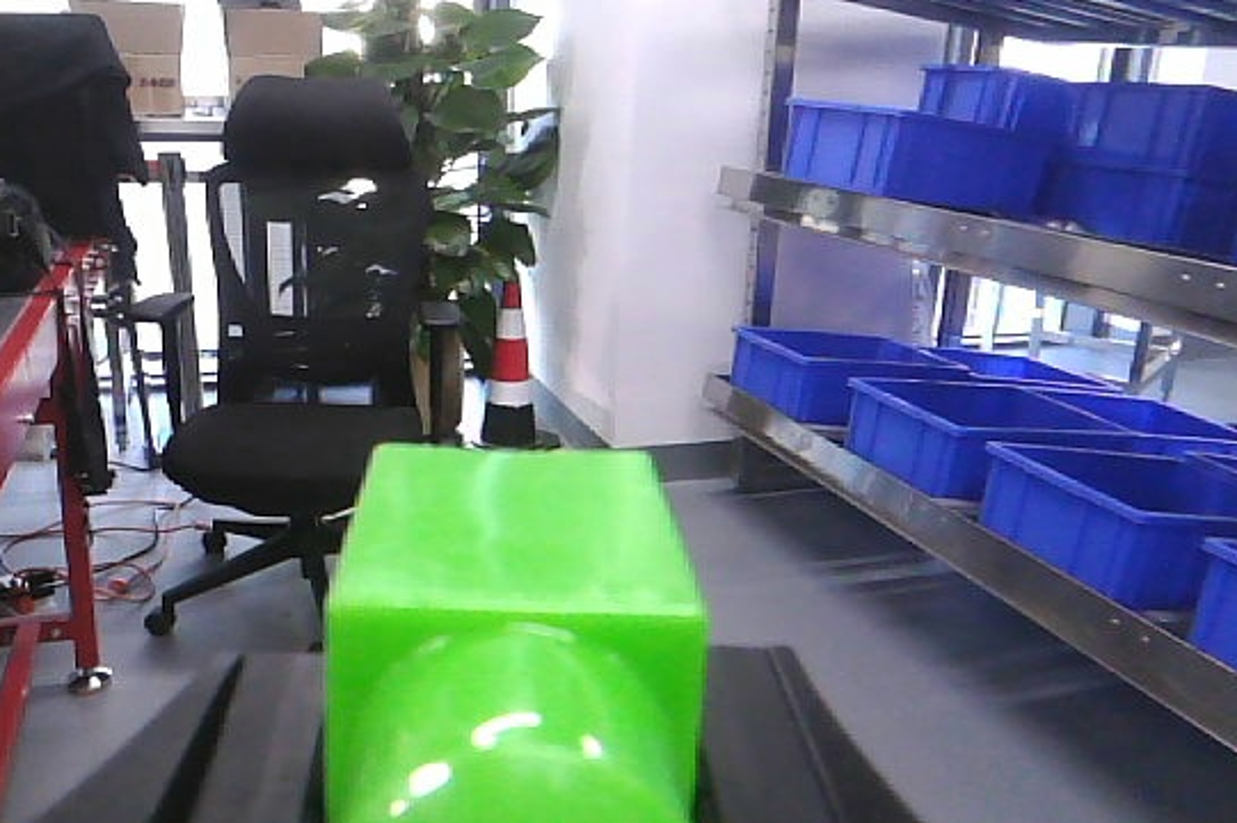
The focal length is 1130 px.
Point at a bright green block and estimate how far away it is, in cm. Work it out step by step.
Pixel: (515, 593)
Opposite edges: (325, 722), (700, 722)
Apparent size = 700 - 325 = 375 px
Physical size ≈ 3.0 cm
Distance = focal length · physical size / apparent size = 1130 · 3.0 / 375 = 9.0 cm
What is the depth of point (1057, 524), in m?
1.981
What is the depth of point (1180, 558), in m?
1.818
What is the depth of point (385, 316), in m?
2.589
